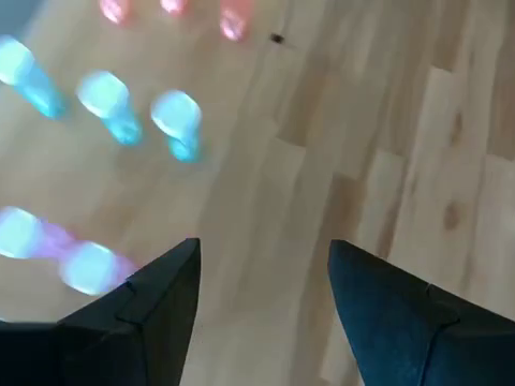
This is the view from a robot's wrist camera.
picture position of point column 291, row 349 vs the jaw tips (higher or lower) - Lower.
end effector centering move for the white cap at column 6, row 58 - Left by 164 mm; up by 63 mm.
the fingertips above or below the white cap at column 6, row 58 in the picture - Below.
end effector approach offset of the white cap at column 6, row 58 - 147 mm.
